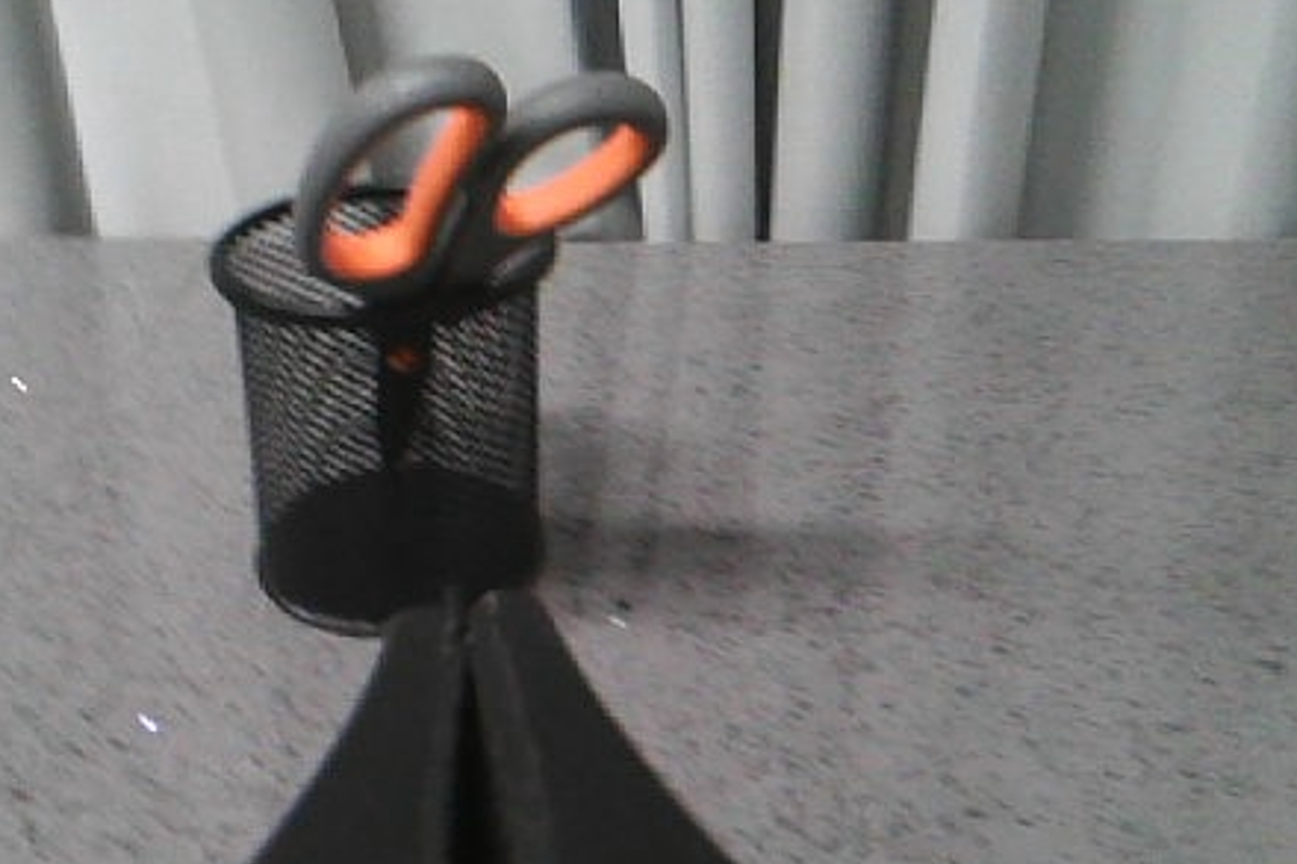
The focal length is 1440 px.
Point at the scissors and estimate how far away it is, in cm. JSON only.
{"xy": [470, 222], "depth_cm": 31.1}
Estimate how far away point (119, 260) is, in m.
0.605
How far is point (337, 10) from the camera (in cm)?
61.6
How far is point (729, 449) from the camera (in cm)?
45.2
